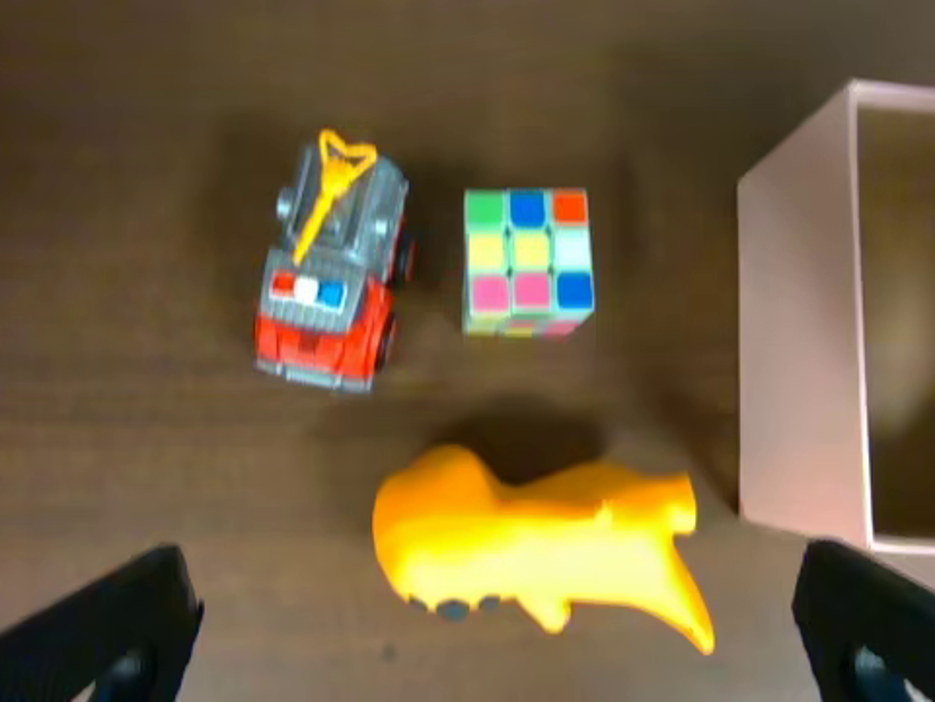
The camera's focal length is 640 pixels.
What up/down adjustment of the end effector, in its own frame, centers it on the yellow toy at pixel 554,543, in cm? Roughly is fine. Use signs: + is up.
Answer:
-11
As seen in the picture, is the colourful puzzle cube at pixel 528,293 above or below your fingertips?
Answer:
above
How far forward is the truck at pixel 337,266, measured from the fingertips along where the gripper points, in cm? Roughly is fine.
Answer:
18
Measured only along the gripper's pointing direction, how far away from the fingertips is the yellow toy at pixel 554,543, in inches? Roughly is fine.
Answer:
5
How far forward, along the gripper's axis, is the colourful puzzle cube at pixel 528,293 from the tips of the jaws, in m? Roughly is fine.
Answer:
0.19
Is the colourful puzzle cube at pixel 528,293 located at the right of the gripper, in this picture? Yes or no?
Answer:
yes
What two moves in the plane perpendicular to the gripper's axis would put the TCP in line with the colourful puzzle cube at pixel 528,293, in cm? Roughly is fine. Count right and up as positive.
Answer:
[1, -3]
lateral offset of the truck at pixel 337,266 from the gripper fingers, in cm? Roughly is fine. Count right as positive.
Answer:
-7
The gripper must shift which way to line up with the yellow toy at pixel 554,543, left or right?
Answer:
right
